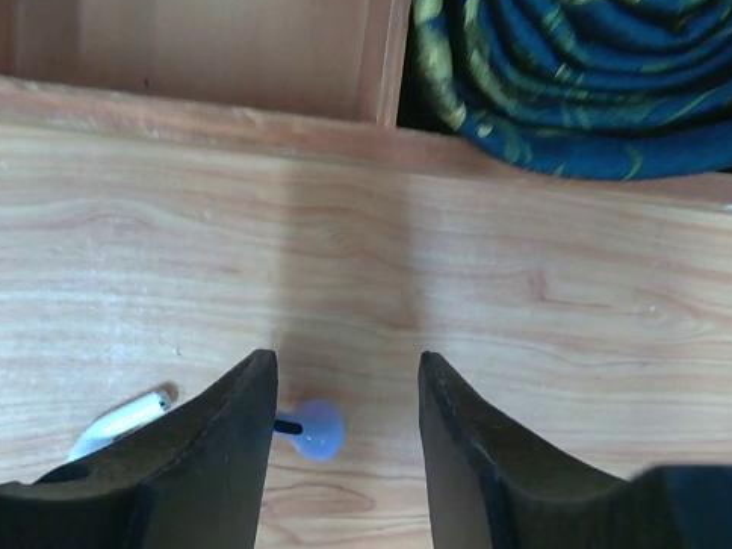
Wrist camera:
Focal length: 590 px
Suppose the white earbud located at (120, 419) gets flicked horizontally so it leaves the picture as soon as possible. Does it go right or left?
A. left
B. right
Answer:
A
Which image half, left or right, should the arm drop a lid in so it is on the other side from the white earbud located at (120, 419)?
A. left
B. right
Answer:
B
